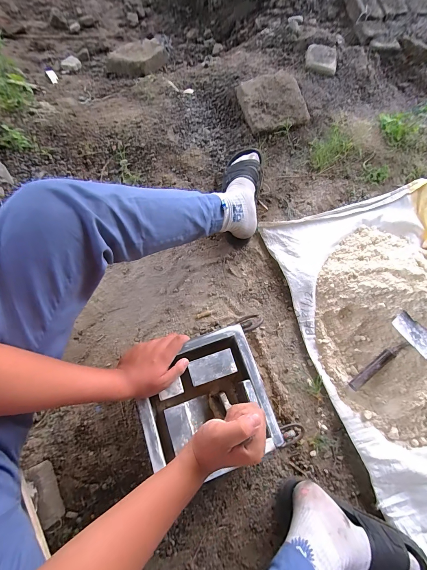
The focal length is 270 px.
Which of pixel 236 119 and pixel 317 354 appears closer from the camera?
pixel 317 354

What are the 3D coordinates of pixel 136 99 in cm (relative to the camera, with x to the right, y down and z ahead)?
(-26.8, -64.2, 93.7)

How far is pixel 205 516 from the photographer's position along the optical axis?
56.5cm

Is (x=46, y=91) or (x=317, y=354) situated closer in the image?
(x=317, y=354)

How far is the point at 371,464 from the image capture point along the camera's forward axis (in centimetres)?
59.5

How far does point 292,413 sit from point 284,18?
61.34 inches

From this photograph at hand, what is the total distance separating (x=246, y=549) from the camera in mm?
555

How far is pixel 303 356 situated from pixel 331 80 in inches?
38.01

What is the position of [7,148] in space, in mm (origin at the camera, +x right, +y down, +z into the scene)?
(-583, -385, 762)

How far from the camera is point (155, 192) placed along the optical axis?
52.6 cm

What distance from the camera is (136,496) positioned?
13.40 inches

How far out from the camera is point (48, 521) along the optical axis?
1.622ft

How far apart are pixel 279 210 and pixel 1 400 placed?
76.3 centimetres

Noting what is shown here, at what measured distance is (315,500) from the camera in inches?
20.65

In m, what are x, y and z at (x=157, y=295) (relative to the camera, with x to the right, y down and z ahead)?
(-0.150, 0.028, 0.721)

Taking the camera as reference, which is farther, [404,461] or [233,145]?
[233,145]

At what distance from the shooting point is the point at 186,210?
1.843 ft

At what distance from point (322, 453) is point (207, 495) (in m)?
0.274

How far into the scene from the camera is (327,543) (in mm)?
469

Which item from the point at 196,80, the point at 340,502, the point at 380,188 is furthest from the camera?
the point at 196,80

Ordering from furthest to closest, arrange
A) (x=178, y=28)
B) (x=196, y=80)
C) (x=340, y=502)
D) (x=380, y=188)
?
(x=178, y=28) → (x=196, y=80) → (x=380, y=188) → (x=340, y=502)

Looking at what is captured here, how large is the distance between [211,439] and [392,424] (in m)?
0.516

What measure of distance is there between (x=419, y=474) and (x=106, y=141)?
116.9 cm
